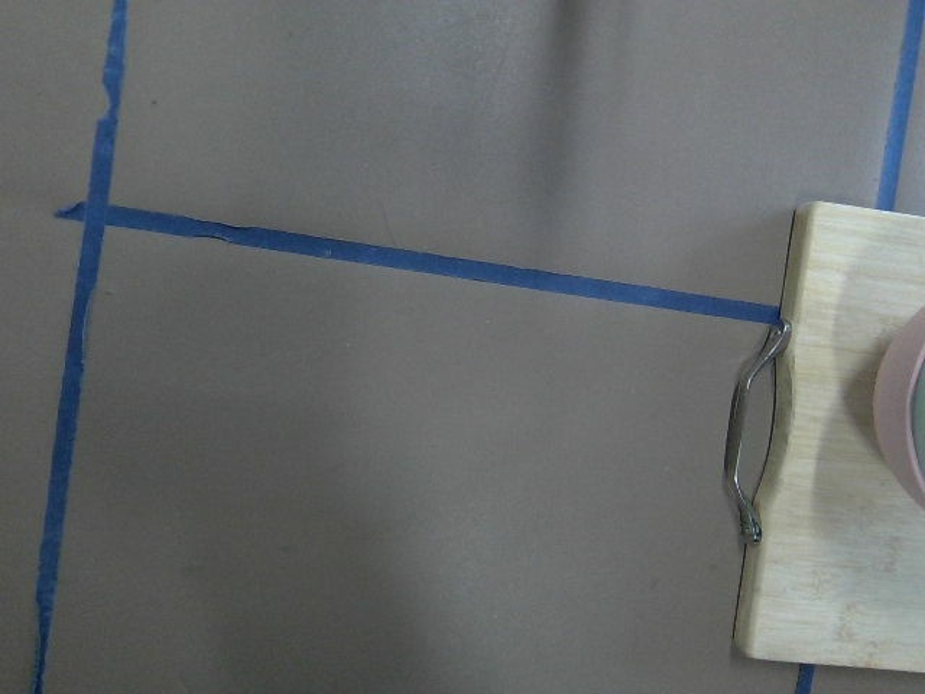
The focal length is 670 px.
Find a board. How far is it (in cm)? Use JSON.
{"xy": [833, 581], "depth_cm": 34.8}
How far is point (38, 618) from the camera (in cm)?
33.3
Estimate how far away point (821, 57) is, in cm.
35.1
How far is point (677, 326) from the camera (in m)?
0.351
